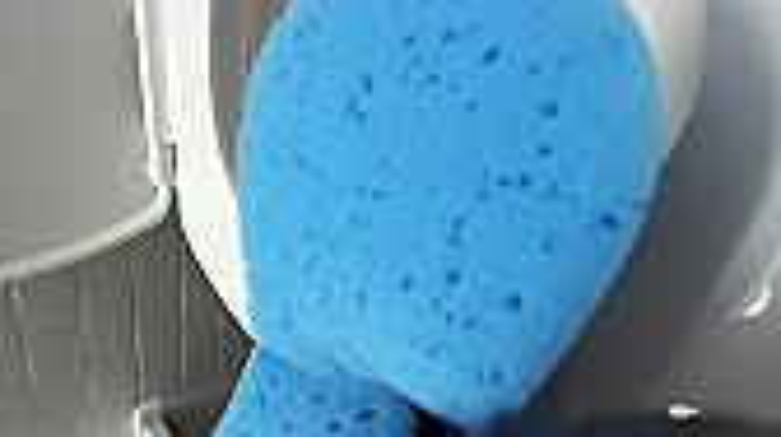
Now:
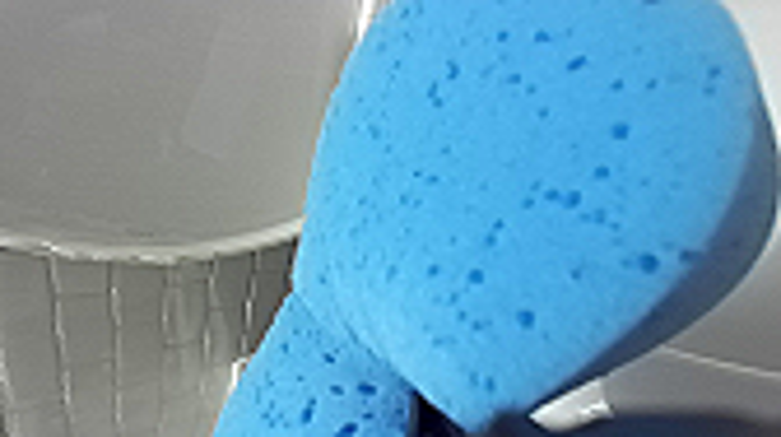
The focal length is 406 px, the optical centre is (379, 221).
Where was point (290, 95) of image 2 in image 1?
[70, 83]
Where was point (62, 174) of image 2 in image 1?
out of view
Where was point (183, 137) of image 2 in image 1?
out of view
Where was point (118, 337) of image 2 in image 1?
out of view
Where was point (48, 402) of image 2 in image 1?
out of view
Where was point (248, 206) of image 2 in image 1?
[43, 218]
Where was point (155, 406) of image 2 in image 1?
out of view
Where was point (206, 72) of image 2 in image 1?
out of view
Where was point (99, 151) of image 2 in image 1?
out of view
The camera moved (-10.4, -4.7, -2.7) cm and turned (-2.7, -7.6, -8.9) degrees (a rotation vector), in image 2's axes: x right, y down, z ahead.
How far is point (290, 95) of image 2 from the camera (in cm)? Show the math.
Same point in image 1: (70, 83)
Lens distortion: small
Corrected for the turn = (70, 83) rotated by (2.7, 7.6, 8.9) degrees = (167, 34)
Parallax in x = 167 - 290 = -123 px
Pixels from centre = 167 - 379 = -212 px
Depth = (focal length × move right - pixels from centre × move ahead) / parallax = (406 × (-10.4) - (-212) × (-2.7)) / (-123) = (-4222.4 - 572.4) / (-123) = -4794.8 / (-123) = 39.0 cm
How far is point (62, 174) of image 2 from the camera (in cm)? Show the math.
Same point in image 1: out of view, so can't triangulate
Depth ≈ 34.0 cm
